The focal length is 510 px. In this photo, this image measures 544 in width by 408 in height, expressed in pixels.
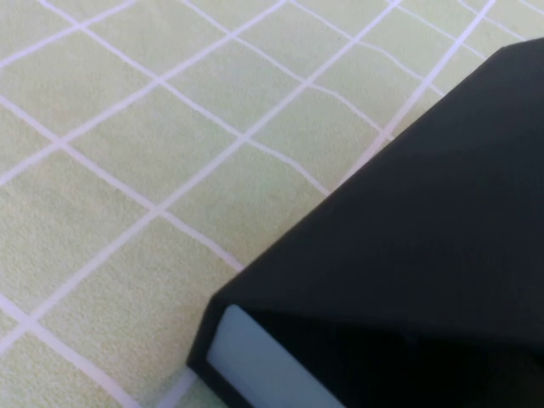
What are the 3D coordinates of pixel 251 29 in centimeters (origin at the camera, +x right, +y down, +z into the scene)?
(-0.8, -8.1, 22.9)

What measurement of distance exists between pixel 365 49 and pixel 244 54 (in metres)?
0.062

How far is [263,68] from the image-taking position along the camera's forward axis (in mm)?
215

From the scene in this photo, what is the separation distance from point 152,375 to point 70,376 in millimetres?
19

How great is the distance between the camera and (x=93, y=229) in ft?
0.487

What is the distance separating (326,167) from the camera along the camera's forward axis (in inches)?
7.42

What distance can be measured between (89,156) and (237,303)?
3.42 inches

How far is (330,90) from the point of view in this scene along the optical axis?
0.217 m

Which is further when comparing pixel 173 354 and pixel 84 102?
pixel 84 102

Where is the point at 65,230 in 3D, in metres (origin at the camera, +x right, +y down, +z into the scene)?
(-0.057, 0.006, 0.146)

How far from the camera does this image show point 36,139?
6.42 inches

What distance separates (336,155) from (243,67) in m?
0.055

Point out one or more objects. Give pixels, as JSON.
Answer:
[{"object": "black case", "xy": [408, 221]}]

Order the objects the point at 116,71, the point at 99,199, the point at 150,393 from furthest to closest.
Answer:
the point at 116,71, the point at 99,199, the point at 150,393

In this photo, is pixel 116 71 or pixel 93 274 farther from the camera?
pixel 116 71

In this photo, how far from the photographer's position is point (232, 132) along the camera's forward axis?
0.187 m

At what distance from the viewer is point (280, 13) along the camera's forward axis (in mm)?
243

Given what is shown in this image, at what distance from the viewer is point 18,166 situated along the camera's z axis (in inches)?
6.12
